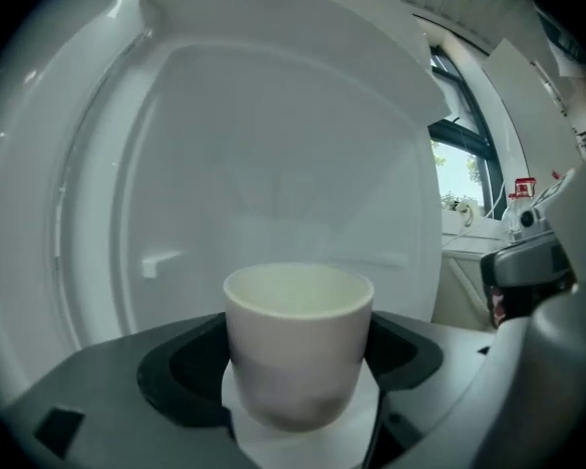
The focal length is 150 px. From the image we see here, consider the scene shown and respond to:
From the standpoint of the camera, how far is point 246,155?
222 millimetres

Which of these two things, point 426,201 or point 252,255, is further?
point 252,255

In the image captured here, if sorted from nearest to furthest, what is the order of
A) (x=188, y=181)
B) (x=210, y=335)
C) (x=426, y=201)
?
(x=210, y=335)
(x=426, y=201)
(x=188, y=181)

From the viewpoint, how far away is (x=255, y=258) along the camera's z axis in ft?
0.801

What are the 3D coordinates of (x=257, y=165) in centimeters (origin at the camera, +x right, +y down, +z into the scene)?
(-5.8, -11.3, 23.1)

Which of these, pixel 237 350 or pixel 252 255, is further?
pixel 252 255

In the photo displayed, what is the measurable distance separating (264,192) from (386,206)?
18.4cm

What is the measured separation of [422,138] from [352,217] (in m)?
0.146

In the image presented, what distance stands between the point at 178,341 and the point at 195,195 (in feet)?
0.685

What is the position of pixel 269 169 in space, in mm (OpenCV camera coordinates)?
(-39, -107, 236)

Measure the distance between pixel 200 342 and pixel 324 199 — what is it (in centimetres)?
25.2

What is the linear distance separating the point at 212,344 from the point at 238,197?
0.202m

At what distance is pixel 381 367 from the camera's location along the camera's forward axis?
7.4 centimetres

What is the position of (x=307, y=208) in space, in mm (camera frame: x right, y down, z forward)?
(25, -45, 259)

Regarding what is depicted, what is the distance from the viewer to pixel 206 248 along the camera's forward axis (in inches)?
8.63

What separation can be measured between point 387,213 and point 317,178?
0.128 m

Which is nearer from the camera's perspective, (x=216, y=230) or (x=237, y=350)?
(x=237, y=350)

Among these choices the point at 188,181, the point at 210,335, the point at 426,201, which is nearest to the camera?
the point at 210,335

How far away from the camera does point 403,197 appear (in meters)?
0.157

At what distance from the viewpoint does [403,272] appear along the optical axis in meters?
0.154

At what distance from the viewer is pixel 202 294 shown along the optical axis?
22.1 cm

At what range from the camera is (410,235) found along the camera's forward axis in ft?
0.487

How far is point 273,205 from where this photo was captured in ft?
0.807
